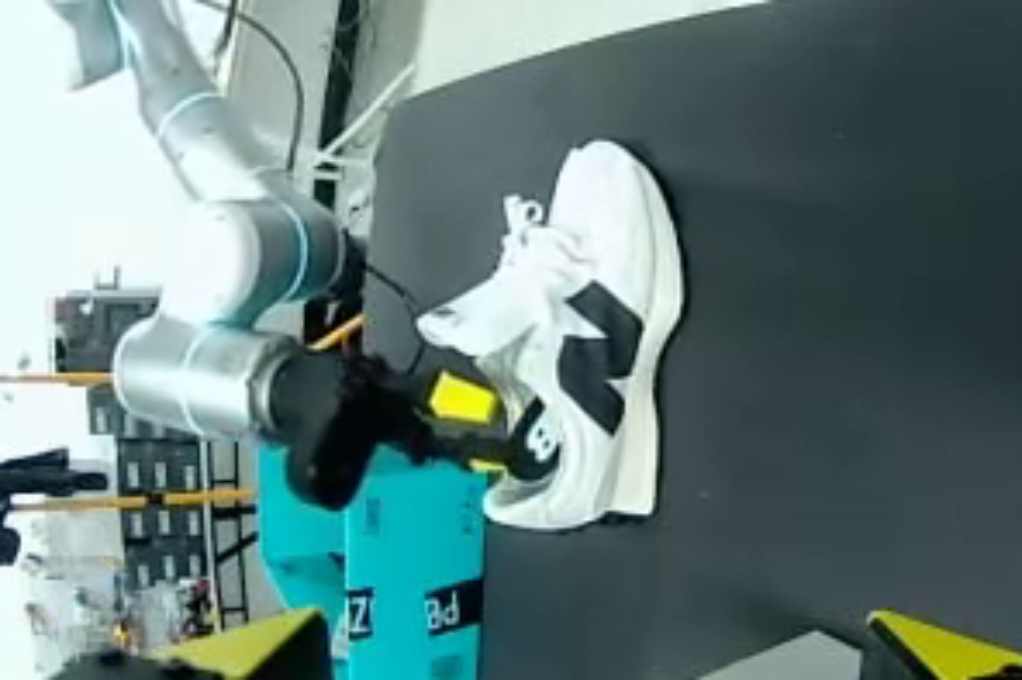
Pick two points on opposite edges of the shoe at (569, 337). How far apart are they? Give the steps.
Physical span ≈ 25.5 cm
Edge pixels: (518, 199), (635, 516)
Span in pixels = √((635 − 518)² + (516 − 199)²) = 338 px
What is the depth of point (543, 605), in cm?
66.8
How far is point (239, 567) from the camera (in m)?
3.370
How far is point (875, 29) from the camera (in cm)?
38.3
